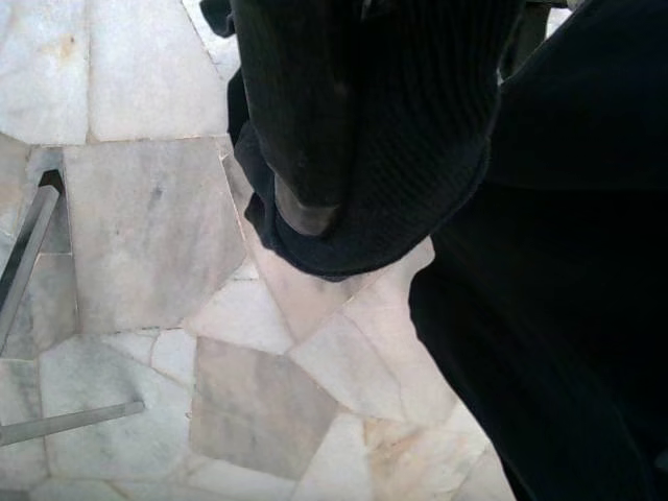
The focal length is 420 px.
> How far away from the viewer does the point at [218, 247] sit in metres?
0.695 m
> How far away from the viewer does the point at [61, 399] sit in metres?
0.773 m
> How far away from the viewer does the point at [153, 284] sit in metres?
0.711 m
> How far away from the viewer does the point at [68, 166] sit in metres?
0.637 m
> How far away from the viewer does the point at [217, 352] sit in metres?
0.758 m
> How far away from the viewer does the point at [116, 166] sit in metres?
0.642 m
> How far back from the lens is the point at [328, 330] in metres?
0.756 m
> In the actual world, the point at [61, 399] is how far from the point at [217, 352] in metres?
0.314 m
